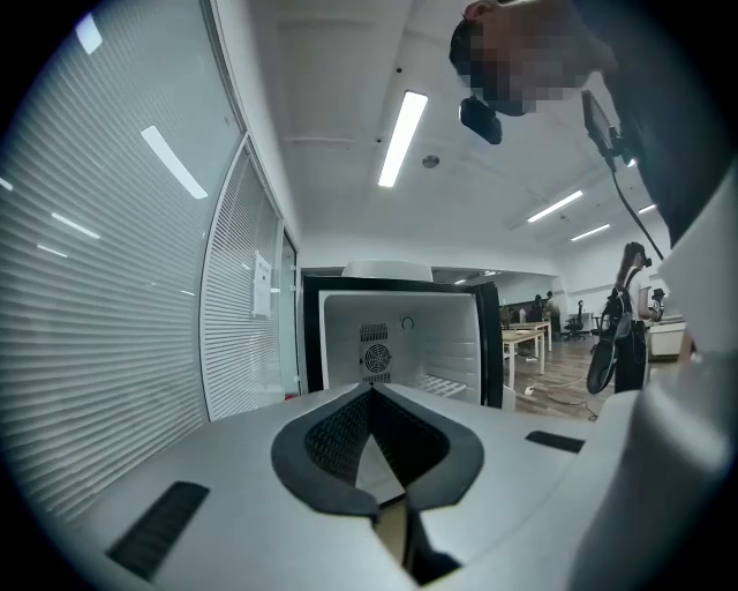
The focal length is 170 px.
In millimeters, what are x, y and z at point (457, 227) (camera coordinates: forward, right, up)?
(3506, 1992, 1569)

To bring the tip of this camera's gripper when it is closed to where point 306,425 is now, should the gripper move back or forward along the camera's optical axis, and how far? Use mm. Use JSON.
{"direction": "back", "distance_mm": 49}

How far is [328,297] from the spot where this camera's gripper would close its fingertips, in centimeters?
17.0

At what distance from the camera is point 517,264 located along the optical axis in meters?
3.725

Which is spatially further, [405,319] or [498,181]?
[498,181]

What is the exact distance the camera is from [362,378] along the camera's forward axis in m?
0.468

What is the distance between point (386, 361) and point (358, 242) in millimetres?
2842

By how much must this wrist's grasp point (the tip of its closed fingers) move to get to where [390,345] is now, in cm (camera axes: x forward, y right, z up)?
(41.1, 6.0, -9.2)

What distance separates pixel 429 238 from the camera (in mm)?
3355

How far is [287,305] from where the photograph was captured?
2358 millimetres

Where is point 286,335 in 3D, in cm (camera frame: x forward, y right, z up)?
(220.9, -109.7, -50.2)

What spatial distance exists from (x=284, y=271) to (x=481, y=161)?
143.89 inches

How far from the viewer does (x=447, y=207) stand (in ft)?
11.122

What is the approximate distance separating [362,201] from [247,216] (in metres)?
2.635

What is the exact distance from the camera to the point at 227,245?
821 mm

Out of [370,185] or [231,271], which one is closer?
[231,271]

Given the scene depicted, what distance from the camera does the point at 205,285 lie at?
62.8 cm

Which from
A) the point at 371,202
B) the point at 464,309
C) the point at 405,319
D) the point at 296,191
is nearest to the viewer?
the point at 464,309

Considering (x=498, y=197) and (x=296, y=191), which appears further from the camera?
(x=498, y=197)

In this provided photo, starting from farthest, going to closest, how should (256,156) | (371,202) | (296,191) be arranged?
(371,202)
(296,191)
(256,156)

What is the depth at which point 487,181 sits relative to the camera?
8.570 ft

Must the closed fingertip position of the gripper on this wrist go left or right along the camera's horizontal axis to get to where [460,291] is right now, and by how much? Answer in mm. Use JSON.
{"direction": "right", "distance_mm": 210}

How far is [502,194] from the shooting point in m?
2.855

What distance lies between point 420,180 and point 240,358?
356.9cm

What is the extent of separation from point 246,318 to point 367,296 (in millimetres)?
1103

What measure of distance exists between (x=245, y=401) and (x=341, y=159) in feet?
10.284

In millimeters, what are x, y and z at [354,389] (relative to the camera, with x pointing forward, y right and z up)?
(97, -8, -54)
